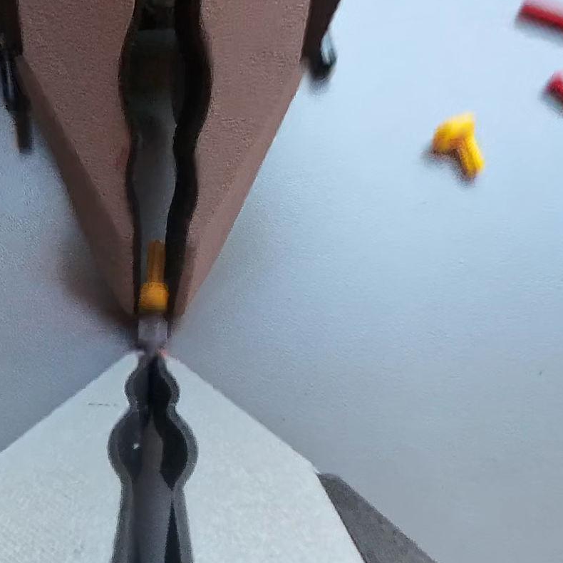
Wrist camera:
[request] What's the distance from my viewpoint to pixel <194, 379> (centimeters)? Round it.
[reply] 12cm
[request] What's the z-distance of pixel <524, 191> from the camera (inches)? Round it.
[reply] 8in
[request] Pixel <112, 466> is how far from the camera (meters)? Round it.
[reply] 0.09m
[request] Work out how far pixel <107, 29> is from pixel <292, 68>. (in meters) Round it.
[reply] 0.04m
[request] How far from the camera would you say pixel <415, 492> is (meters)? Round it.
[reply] 0.15m
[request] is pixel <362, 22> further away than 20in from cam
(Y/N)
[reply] N
